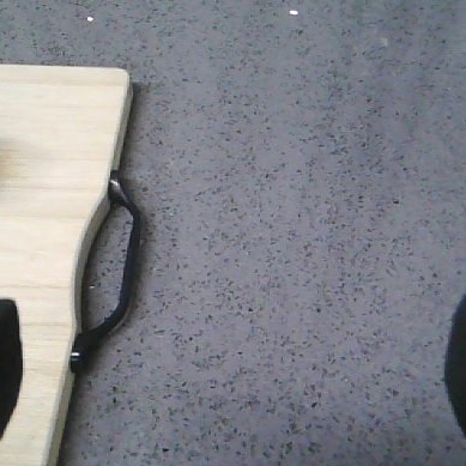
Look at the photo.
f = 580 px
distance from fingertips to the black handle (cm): 18.0
